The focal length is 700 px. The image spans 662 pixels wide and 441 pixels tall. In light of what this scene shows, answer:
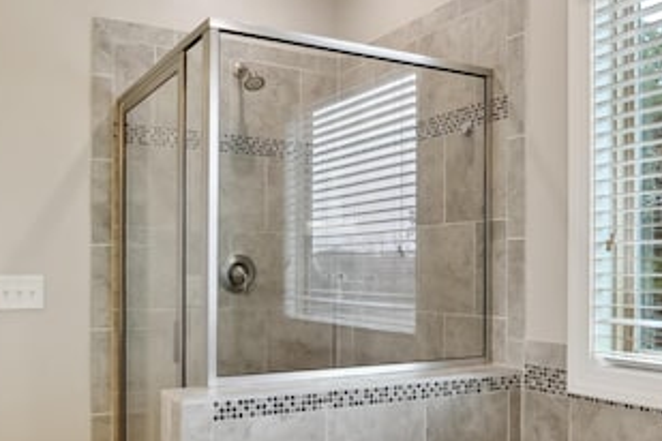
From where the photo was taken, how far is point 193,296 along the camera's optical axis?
217 cm

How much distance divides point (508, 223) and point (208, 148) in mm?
1033

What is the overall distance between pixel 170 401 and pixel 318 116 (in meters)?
1.09

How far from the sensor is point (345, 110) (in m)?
2.46

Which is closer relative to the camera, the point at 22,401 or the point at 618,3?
the point at 618,3

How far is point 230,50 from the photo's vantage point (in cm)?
214

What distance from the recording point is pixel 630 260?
201 centimetres

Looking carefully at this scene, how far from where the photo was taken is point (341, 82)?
94.6 inches

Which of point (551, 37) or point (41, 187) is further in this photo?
point (41, 187)

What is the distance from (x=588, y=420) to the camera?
2045 mm

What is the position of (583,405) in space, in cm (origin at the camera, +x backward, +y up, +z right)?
(-206, -56, 77)

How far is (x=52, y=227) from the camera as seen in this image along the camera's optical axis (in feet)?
9.01

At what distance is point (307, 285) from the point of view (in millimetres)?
2386

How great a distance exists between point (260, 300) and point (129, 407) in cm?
88

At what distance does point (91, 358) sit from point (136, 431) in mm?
371

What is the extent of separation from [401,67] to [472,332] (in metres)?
0.97

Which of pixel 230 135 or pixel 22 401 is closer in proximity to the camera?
pixel 230 135

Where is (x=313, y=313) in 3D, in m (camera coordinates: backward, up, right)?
(-2.36, -0.32, -0.06)

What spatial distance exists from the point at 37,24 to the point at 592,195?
2.16 m

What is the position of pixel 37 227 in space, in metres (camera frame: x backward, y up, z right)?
(-2.72, -0.03, -1.13)

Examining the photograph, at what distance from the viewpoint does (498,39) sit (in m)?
2.48
